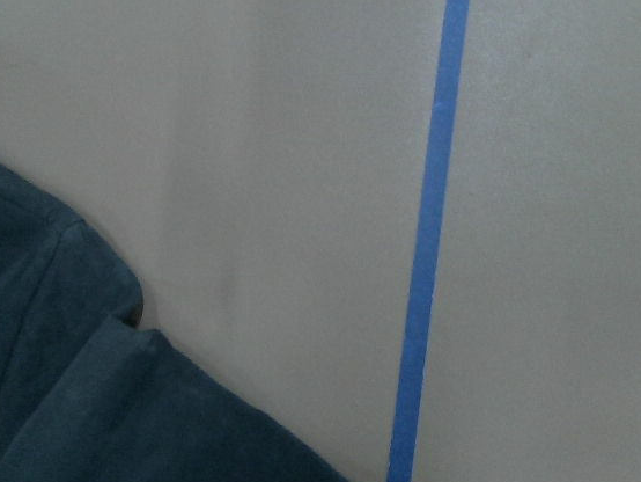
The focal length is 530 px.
So how far away from us is the spot at pixel (384, 232) in this picture? I need it in cm. Tell me briefly.

The estimated depth of the spot at pixel (384, 232) from the camera is 23.7 cm.

Let me know the depth of the spot at pixel (508, 341). I need it in cm. Tell me briefly.

The spot at pixel (508, 341) sits 22.6 cm from the camera.

The spot at pixel (338, 359) is how far from the camera? I need it in cm. Tell me briefly.

In this image, the depth of the spot at pixel (338, 359) is roughly 23.3 cm.

